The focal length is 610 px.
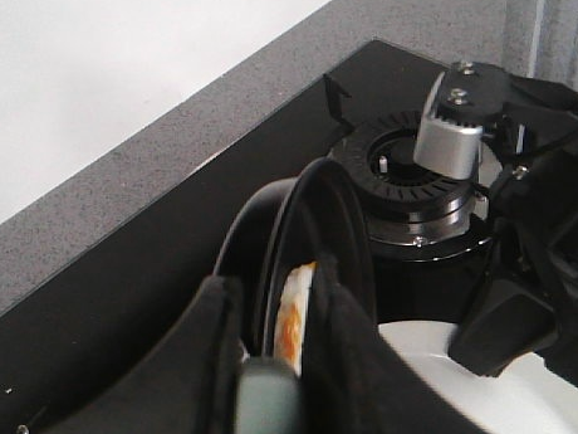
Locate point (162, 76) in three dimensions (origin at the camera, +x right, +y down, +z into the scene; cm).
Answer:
(-13.1, -14.6, 63.3)

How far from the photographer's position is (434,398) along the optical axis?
0.269ft

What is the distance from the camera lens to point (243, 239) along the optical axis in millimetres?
192

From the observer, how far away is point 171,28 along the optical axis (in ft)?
1.998

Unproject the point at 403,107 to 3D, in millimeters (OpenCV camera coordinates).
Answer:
(113, -108, 603)

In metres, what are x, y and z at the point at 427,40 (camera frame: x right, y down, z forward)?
(0.154, -0.195, 0.676)

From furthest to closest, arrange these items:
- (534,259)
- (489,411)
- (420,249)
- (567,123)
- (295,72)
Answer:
(295,72) > (420,249) > (489,411) > (534,259) > (567,123)

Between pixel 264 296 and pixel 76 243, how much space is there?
0.418 m

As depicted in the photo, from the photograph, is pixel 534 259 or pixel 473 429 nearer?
pixel 473 429

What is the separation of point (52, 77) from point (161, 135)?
128 millimetres

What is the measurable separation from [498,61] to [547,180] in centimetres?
41.7

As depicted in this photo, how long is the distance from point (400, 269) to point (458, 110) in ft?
0.815

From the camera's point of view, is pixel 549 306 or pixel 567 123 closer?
pixel 567 123

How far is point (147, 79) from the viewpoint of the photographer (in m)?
0.621

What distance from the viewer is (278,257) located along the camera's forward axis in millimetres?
184

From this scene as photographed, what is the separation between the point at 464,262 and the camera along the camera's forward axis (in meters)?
0.470

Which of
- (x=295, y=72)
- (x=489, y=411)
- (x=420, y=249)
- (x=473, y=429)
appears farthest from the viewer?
(x=295, y=72)

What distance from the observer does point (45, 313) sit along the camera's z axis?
505 mm

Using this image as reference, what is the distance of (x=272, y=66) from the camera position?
69.0cm

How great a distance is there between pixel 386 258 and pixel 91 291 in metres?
0.243

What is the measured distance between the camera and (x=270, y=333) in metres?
0.179

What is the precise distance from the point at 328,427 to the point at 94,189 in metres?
0.546

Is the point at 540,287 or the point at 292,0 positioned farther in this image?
the point at 292,0
